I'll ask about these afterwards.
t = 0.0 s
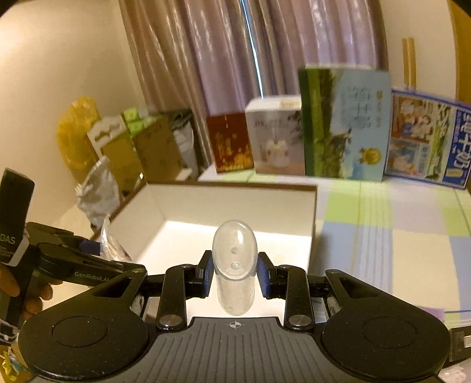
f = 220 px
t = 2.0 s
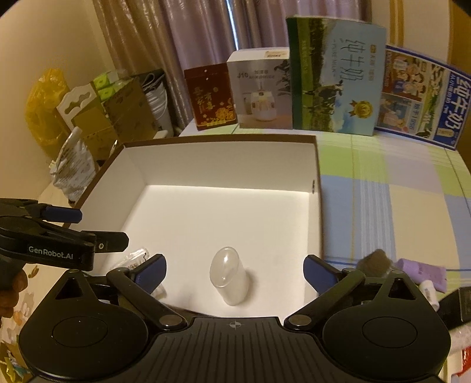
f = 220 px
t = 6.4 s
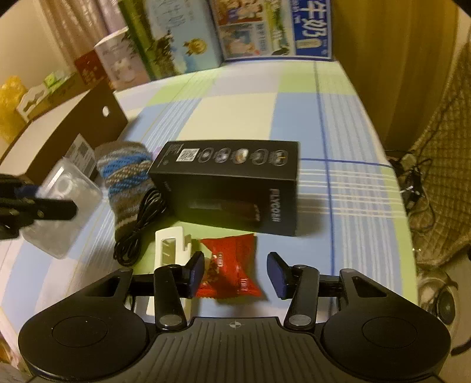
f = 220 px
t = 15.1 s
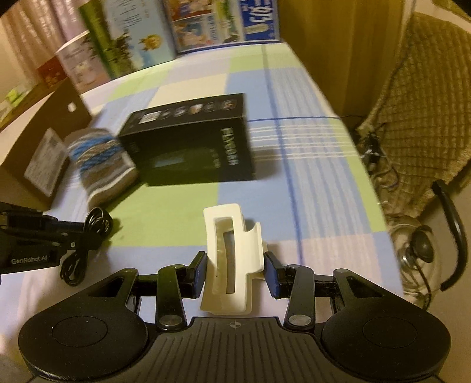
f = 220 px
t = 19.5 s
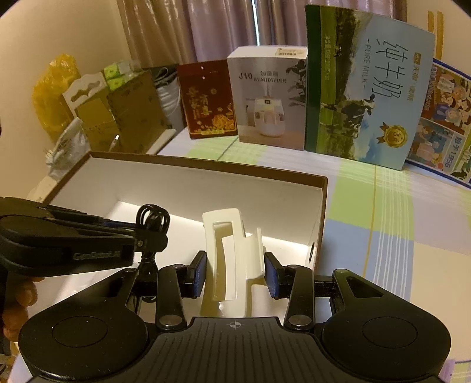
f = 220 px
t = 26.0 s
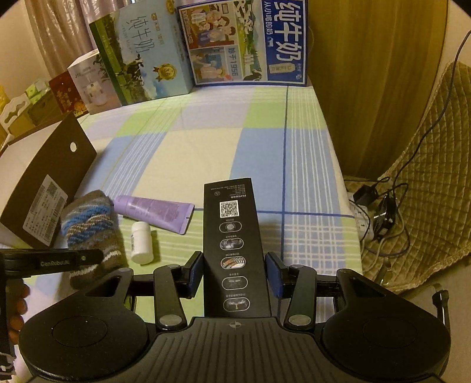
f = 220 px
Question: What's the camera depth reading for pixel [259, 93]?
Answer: The camera is separated from pixel [259, 93] by 0.451m.

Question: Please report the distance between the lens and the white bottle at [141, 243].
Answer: Looking through the camera, the white bottle at [141, 243] is about 0.235m away.

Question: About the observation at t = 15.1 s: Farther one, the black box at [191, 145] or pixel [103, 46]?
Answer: Between the black box at [191, 145] and pixel [103, 46], the object deeper in the scene is pixel [103, 46].

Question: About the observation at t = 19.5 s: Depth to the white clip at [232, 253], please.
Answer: The white clip at [232, 253] lies at roughly 0.148m from the camera.

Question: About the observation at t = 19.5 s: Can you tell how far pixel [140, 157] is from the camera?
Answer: Pixel [140, 157] sits 0.254m from the camera.

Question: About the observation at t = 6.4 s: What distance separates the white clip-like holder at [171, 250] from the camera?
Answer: The range from the camera to the white clip-like holder at [171, 250] is 0.200m.

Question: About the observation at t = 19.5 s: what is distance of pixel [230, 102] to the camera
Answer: The camera sees pixel [230, 102] at a depth of 0.402m.

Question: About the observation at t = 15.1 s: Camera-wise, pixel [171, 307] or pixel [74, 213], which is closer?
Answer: In the comparison between pixel [171, 307] and pixel [74, 213], the closer to the camera is pixel [171, 307].

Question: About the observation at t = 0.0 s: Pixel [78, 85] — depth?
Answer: Pixel [78, 85] is at a depth of 1.130m.

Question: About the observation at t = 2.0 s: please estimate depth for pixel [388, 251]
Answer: The distance from the camera to pixel [388, 251] is 0.272m.

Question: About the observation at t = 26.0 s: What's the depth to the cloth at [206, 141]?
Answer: From where the picture was taken, the cloth at [206, 141] is about 0.364m away.

